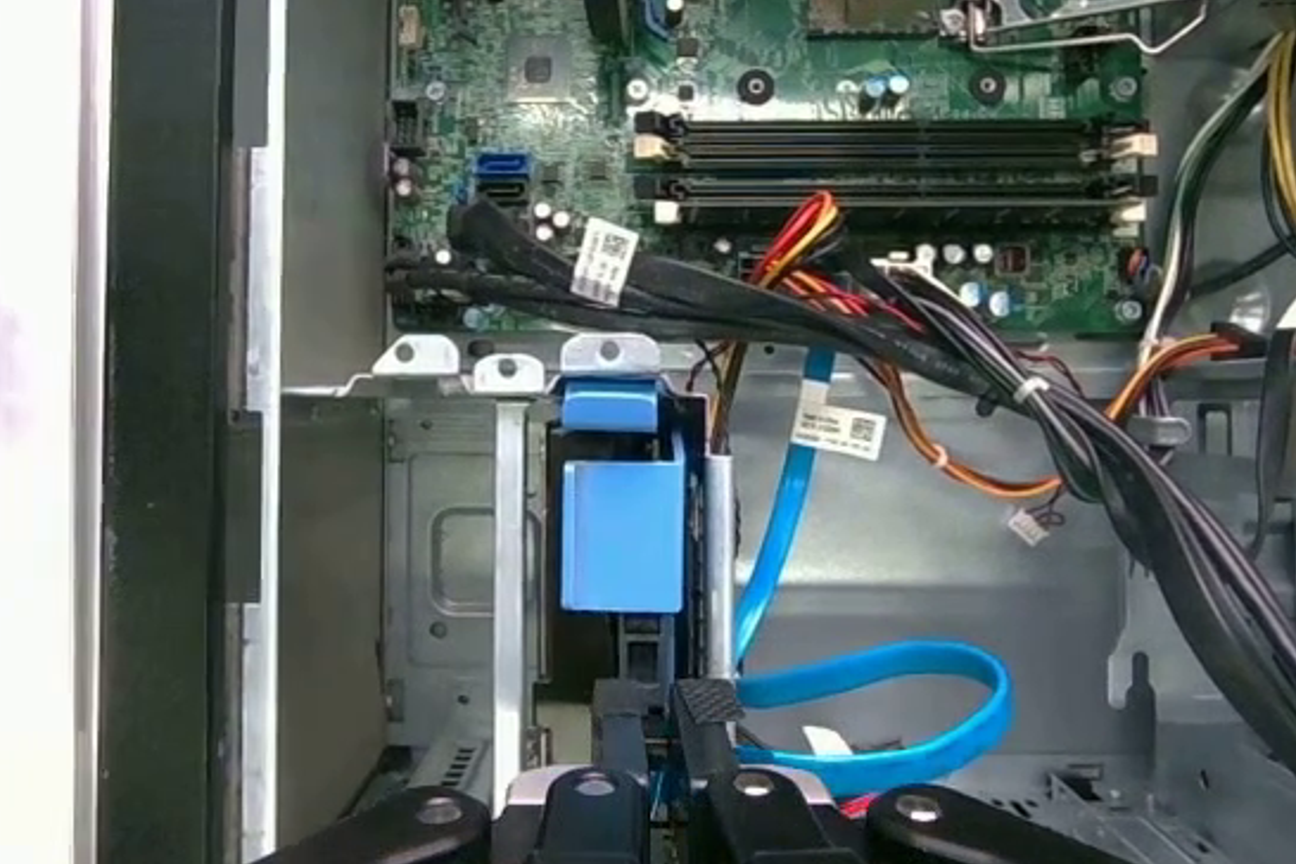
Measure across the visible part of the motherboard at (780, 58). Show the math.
Actual span: about 24.3 cm
Endpoints: (395, 58), (1140, 58)
Span in pixels = 1140 - 395 = 745 px
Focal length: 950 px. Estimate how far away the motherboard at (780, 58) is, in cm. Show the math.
Depth = focal length * actual span / span in pixels = 950 * 24.3 / 745 = 31.0 cm
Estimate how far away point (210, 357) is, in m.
0.152
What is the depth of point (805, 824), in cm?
10.5
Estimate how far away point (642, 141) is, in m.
0.289
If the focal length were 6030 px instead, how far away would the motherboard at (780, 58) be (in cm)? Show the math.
Depth = focal length * actual span / span in pixels = 6030 * 24.3 / 745 = 196.7 cm
